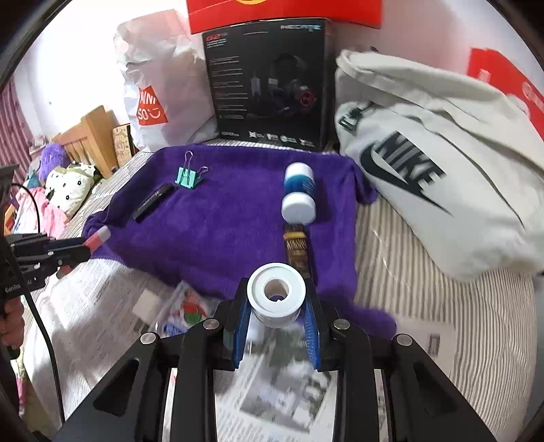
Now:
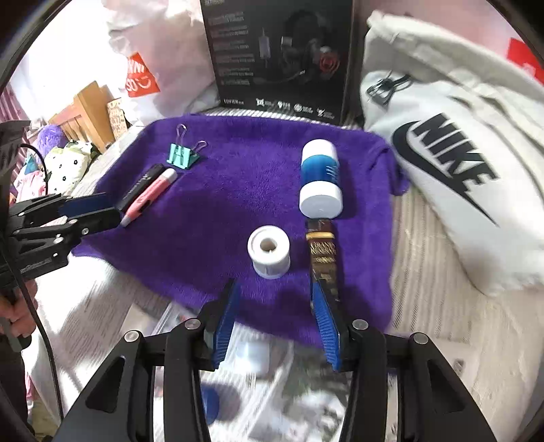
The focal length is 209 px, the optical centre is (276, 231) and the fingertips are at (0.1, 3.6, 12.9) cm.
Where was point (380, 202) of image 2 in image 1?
[347, 206]
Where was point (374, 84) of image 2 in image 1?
[344, 114]
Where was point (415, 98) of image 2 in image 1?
[378, 121]
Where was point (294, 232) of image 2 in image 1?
[278, 234]
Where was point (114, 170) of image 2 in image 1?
[128, 187]
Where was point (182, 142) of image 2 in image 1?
[189, 166]
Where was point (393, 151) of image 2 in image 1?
[361, 168]
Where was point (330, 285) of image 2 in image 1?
[303, 270]
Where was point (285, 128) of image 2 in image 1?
[272, 155]
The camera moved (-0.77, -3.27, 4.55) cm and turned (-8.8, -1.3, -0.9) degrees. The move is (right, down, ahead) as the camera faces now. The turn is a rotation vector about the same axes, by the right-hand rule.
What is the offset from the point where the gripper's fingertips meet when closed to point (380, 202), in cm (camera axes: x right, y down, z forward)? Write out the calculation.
Same point in image 1: (347, 206)
Lens distortion: too large to triangulate
Depth ≈ 15.8 cm
Right of the camera ≈ 8.7 cm
Down from the camera ≈ -2.4 cm
Offset = (right, down, depth) − fingertips = (8.7, -2.4, 15.8) − (0.1, 3.6, 12.9) = (8.6, -6.0, 2.9) cm
If I closed now, would that point be between the fingertips? no
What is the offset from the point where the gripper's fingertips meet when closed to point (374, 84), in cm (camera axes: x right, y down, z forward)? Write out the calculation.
Same point in image 1: (344, 114)
Lens distortion: too large to triangulate
Depth ≈ 18.9 cm
Right of the camera ≈ 12.0 cm
Down from the camera ≈ -18.0 cm
Offset = (right, down, depth) − fingertips = (12.0, -18.0, 18.9) − (0.1, 3.6, 12.9) = (11.9, -21.6, 6.0) cm
If I closed now, would that point be between the fingertips? no
